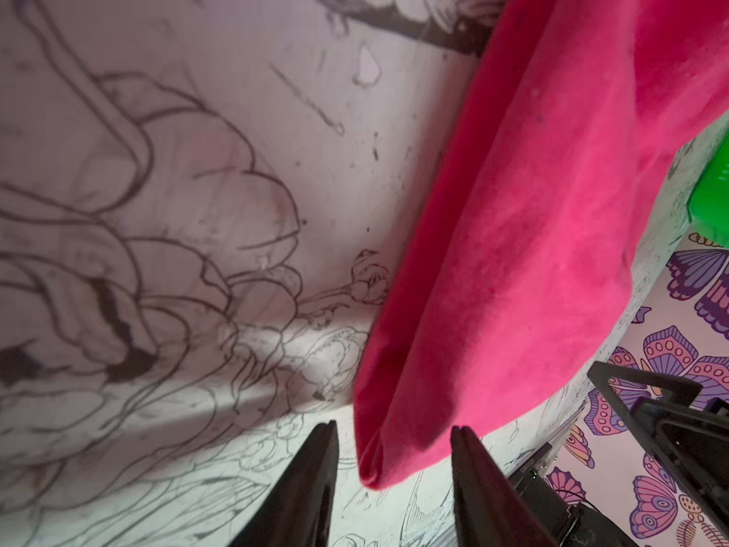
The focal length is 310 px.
> For the crimson cloth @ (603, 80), what's the left/right correction for the gripper?
[A] left 4.8 cm
[B] right 4.8 cm
[B] right 4.8 cm
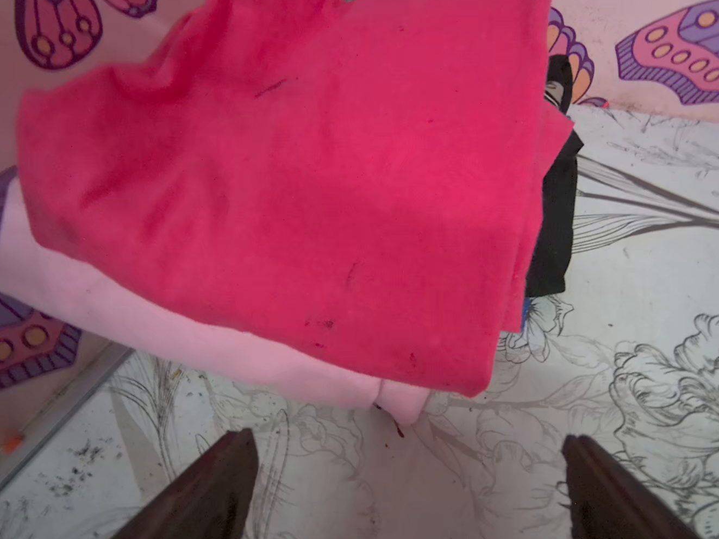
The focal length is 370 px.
> For the crimson cloth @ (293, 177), what's the left/right correction for the gripper?
[A] right 5.1 cm
[B] left 5.1 cm
[B] left 5.1 cm
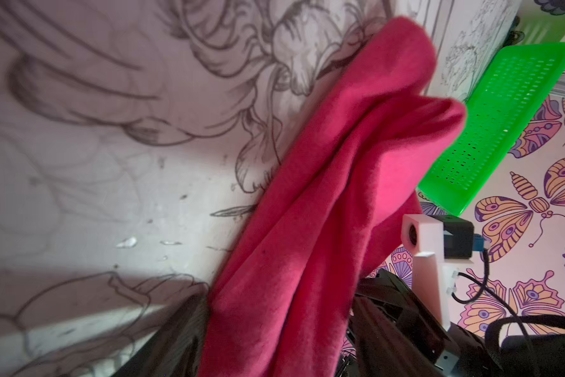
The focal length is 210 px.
> For the crimson cloth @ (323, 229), what's the left/right correction for the gripper in cm?
right 1.9 cm
